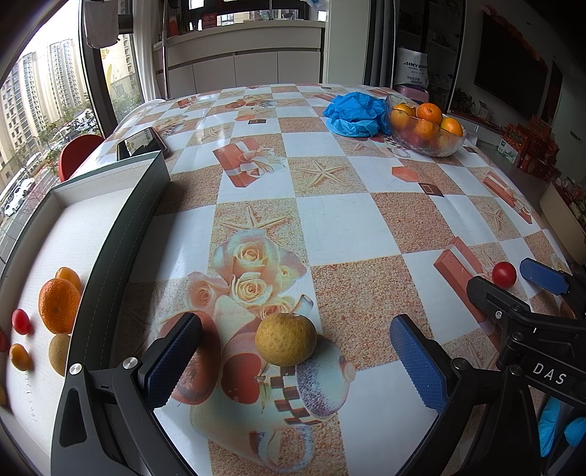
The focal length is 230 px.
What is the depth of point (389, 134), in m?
0.274
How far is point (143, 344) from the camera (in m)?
0.100
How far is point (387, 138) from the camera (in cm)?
26.6
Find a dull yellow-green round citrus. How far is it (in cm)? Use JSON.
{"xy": [286, 339], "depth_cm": 8.8}
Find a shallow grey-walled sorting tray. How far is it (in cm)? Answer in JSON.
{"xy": [121, 223], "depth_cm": 11.7}
